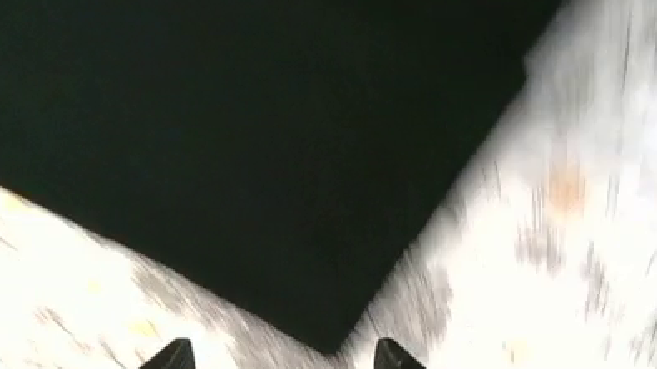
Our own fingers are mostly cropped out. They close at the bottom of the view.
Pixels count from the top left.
the black cloth at pixel x=242, y=68 along-axis offset from fingertips: 4.4 inches
the black cloth at pixel x=242, y=68 L-R distance from jaws: left 0.6 inches
